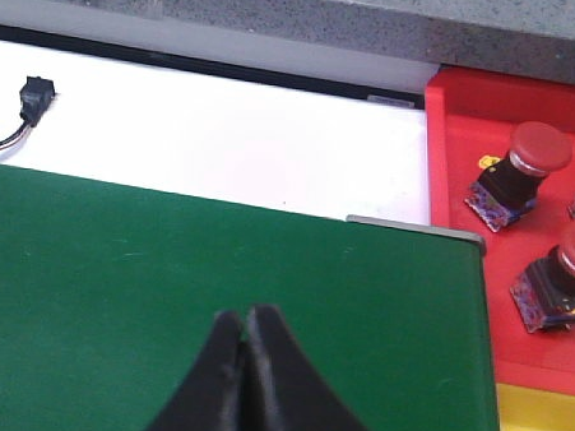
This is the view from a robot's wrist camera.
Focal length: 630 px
Q1. How far does the small black connector near (38,89) extend at its longest in cm?
A1. about 3.4 cm

